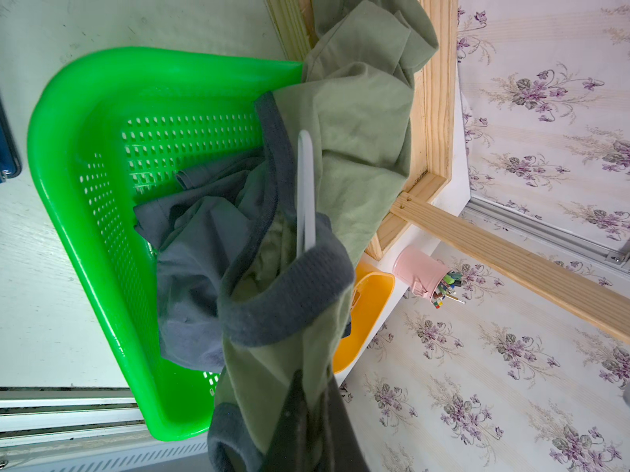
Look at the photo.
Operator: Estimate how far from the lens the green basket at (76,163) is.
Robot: 6.1 inches
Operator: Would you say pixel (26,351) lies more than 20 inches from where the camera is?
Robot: no
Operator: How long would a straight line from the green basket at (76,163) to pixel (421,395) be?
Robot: 36.5 inches
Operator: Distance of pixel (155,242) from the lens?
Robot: 10.3 inches
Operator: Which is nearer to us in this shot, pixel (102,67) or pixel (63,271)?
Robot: pixel (102,67)
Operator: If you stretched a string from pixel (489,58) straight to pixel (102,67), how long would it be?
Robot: 23.7 inches
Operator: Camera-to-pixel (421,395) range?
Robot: 31.3 inches
